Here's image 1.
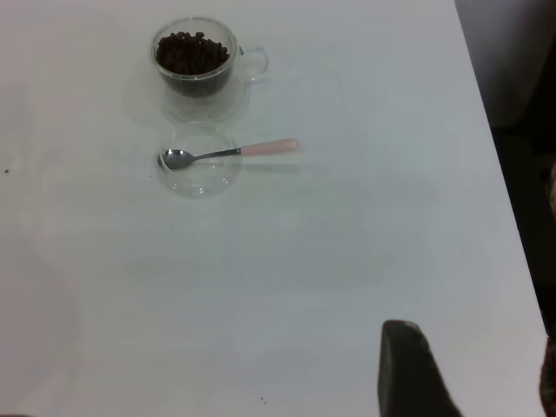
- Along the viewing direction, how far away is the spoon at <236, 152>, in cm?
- Estimated at 55.7 cm.
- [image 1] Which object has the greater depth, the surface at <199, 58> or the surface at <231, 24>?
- The more distant is the surface at <231, 24>.
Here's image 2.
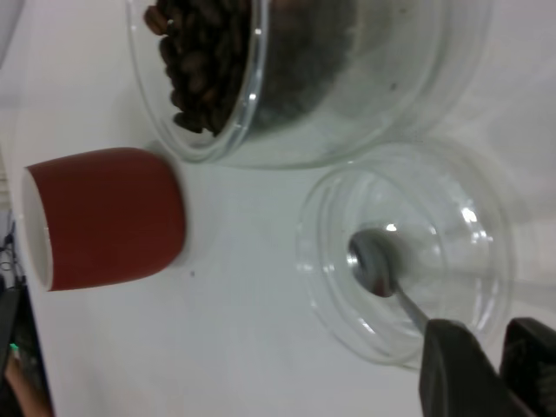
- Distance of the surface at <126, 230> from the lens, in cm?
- Looks like 32.7 cm.
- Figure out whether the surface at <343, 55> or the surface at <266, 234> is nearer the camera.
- The surface at <343, 55>.
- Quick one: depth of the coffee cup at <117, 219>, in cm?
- That's 32.3 cm.
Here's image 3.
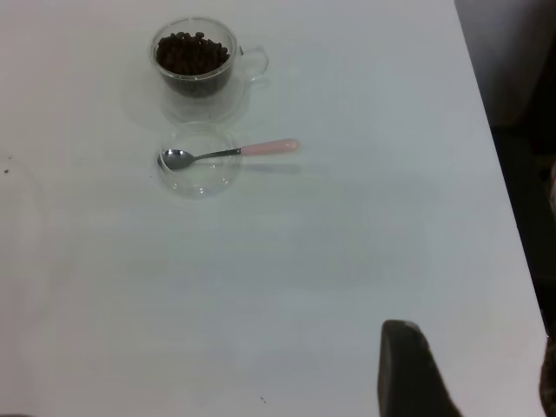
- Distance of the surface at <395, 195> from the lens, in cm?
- The camera is 53.9 cm from the surface at <395, 195>.
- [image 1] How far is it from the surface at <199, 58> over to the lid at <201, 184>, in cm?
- 12.6 cm
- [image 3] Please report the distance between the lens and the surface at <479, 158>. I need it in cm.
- Depth: 56.2 cm.
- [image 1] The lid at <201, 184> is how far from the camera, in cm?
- Depth: 54.0 cm.
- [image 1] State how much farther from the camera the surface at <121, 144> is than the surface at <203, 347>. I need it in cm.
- Close to 9.5 cm.
